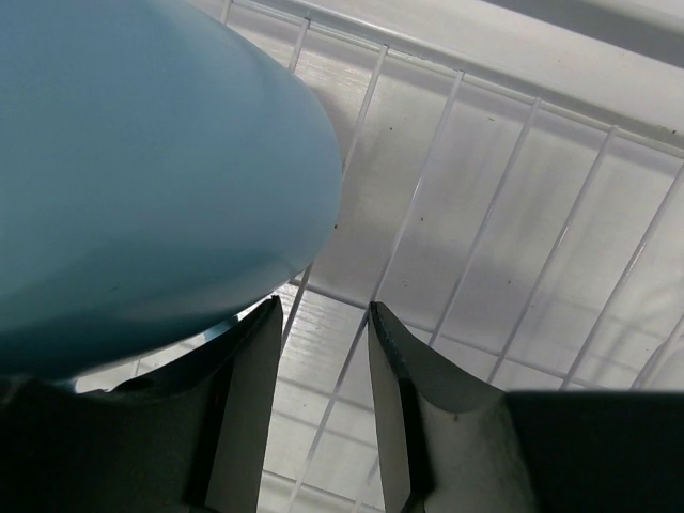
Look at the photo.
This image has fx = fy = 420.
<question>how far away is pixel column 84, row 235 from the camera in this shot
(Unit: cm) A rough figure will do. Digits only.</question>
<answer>7</answer>
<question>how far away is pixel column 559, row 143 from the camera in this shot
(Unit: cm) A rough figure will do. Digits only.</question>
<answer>18</answer>
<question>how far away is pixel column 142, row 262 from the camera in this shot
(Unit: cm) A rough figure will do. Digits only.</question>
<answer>8</answer>
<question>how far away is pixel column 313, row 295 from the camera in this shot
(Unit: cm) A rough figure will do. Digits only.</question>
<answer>20</answer>
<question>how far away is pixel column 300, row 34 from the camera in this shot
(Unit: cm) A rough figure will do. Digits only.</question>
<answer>17</answer>
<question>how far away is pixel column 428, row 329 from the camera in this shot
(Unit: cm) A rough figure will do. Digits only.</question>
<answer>20</answer>
